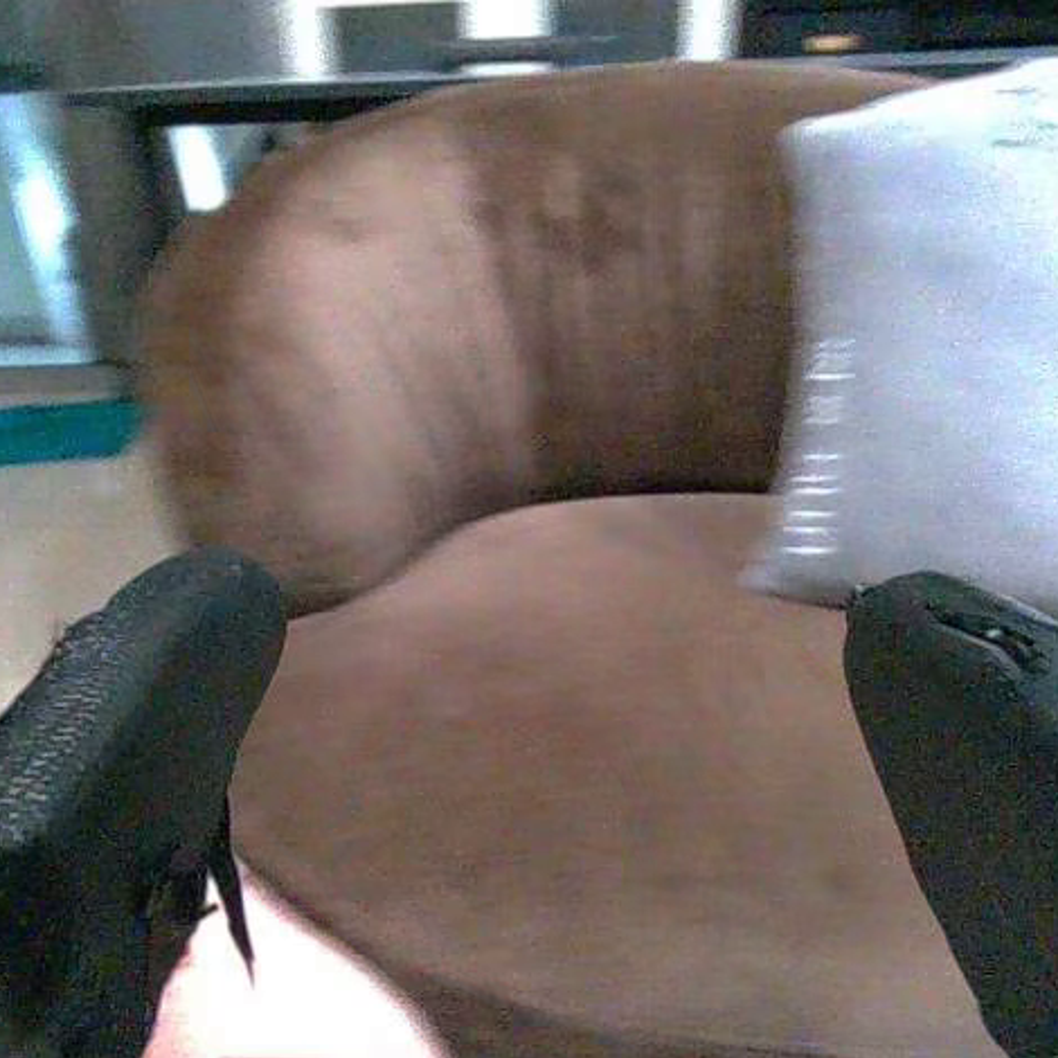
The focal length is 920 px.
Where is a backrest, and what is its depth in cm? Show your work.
Location: (505, 293)
Endpoints: (488, 84), (600, 492)
Apparent span = √((600 − 488)² + (492 − 84)²) = 423 px
Real span ≈ 38.0 cm
Depth = focal length × real span / apparent span = 920 × 38.0 / 423 = 82.6 cm
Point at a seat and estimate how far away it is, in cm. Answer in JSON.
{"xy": [464, 361], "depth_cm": 77.0}
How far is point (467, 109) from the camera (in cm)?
80.3
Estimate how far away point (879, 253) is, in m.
0.62
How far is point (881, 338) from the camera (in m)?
0.61
